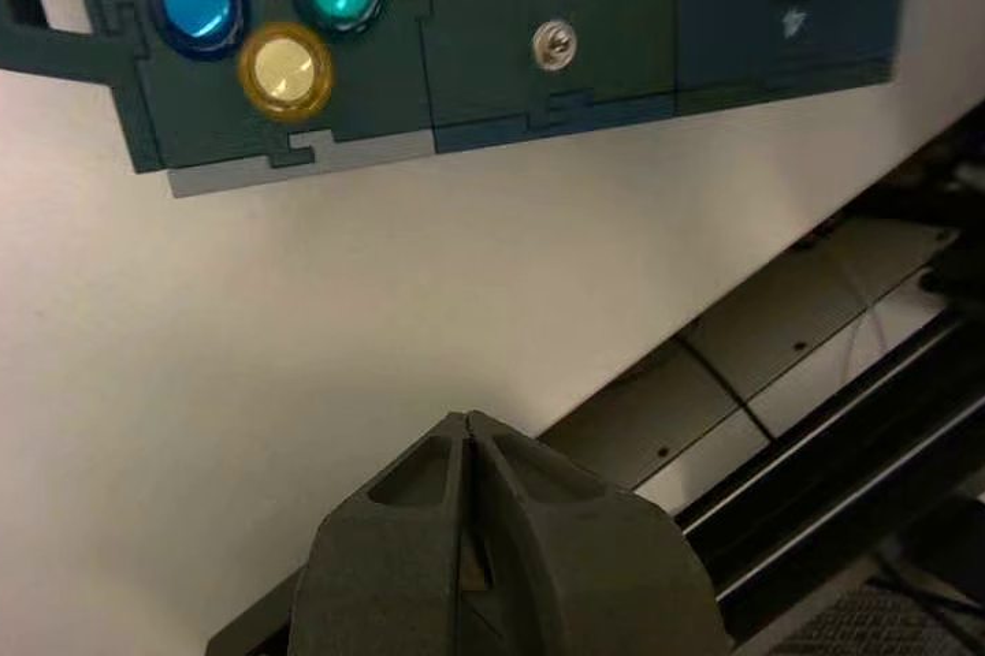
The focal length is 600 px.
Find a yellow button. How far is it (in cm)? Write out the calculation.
Location: (286, 62)
Edges: (238, 71), (331, 71)
Span in pixels = 331 - 238 = 93 px
Physical span ≈ 3.3 cm
Distance from the camera = focal length · physical span / span in pixels = 600 · 3.3 / 93 = 21.3 cm
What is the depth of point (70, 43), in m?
0.201
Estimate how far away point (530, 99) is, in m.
0.230
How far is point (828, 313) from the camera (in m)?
0.489
